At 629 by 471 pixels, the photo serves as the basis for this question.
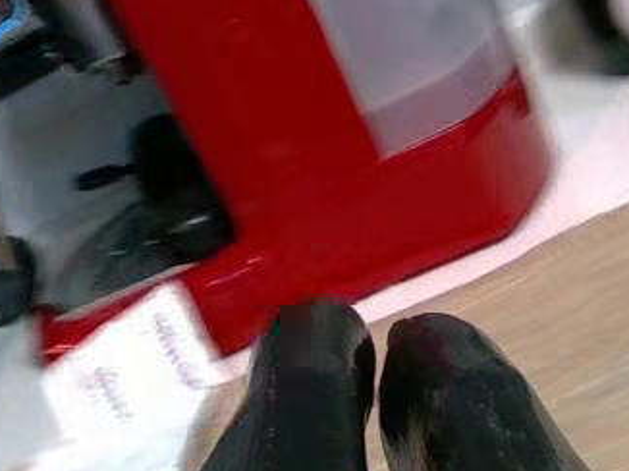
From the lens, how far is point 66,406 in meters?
0.332

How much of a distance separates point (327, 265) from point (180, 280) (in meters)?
0.066

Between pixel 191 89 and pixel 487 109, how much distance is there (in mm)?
120

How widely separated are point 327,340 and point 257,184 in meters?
0.239

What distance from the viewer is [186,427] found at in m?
0.294

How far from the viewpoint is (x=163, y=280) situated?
0.347 meters

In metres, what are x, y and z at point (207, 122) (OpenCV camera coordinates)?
(-0.043, -0.045, 0.312)

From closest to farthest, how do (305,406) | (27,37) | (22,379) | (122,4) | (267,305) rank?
(305,406), (122,4), (267,305), (27,37), (22,379)

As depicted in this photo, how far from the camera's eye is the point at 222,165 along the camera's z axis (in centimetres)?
31.9

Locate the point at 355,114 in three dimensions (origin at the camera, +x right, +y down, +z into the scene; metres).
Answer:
(0.016, -0.048, 0.309)

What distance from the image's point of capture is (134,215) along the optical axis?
0.487 meters

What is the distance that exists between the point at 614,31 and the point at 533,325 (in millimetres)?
225

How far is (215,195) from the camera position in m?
0.348

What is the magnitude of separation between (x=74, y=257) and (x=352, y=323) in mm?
394

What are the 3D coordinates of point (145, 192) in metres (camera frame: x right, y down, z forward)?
(-0.109, -0.028, 0.497)

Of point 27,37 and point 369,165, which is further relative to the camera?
point 27,37

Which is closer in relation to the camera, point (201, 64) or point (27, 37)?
point (201, 64)

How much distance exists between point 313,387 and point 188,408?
0.808 feet

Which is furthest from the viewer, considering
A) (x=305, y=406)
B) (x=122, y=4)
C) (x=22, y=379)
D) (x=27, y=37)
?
(x=22, y=379)

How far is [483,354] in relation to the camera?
8.3cm

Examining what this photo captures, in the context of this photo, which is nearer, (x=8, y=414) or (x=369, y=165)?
(x=369, y=165)

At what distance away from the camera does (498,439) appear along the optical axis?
6.7 centimetres

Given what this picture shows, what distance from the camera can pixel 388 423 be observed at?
97mm
